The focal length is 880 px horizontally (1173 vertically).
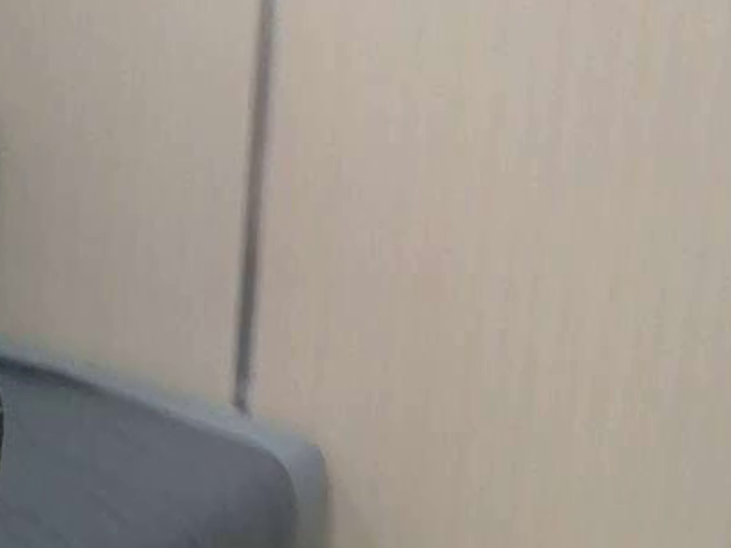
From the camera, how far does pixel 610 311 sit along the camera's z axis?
0.936 metres

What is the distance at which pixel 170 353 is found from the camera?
3.781 feet

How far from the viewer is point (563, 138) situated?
945mm

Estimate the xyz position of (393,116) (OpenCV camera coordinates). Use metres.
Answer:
(0.029, -0.130, 1.015)

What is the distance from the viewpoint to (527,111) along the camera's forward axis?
959mm

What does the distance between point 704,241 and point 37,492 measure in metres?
0.663

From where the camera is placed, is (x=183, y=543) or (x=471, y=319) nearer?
(x=183, y=543)

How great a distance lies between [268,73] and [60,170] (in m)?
0.341

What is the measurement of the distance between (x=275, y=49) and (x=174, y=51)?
147 millimetres

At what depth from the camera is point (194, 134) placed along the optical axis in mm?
1119

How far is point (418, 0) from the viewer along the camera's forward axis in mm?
997

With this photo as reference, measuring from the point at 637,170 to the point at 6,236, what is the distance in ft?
2.827

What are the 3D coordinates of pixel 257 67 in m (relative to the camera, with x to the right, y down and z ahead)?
(-0.132, -0.185, 1.078)

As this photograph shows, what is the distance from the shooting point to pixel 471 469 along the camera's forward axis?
1.002 m

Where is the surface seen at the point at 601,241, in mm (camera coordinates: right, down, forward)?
(240, -23, 936)

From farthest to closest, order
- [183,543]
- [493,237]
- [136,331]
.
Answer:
1. [136,331]
2. [493,237]
3. [183,543]

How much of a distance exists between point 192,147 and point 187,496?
410 millimetres

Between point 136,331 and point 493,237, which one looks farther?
point 136,331

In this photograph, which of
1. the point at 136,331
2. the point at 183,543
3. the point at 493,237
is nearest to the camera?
the point at 183,543

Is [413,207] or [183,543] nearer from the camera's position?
[183,543]

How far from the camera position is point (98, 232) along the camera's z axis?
1188 mm

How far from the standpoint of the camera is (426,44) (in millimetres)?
997

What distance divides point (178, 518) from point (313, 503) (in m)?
0.261
